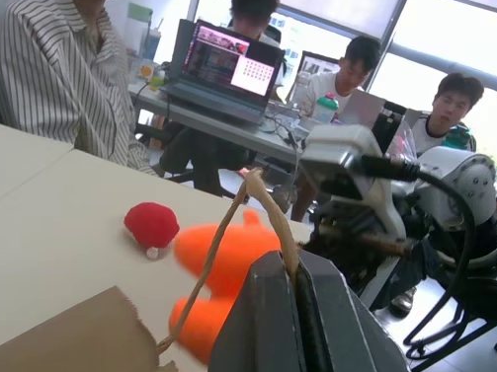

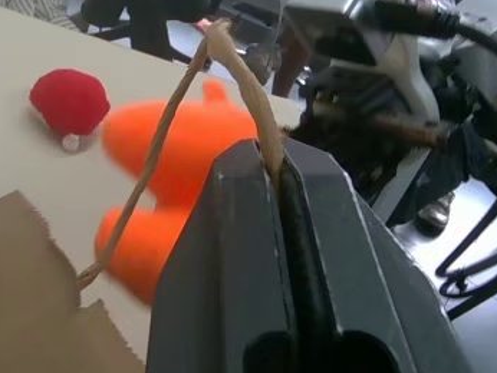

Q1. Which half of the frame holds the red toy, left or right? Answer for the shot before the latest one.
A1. left

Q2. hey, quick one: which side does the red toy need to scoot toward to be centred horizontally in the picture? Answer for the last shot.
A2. right

